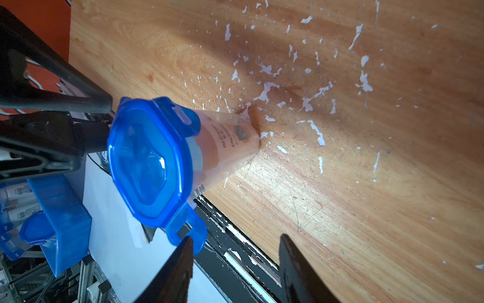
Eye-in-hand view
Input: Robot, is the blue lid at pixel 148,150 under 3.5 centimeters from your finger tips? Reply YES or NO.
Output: NO.
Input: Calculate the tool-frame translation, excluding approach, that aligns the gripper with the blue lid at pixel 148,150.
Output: Left 5.9 centimeters, then up 3.6 centimeters.
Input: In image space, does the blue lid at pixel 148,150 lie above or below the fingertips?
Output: Above.
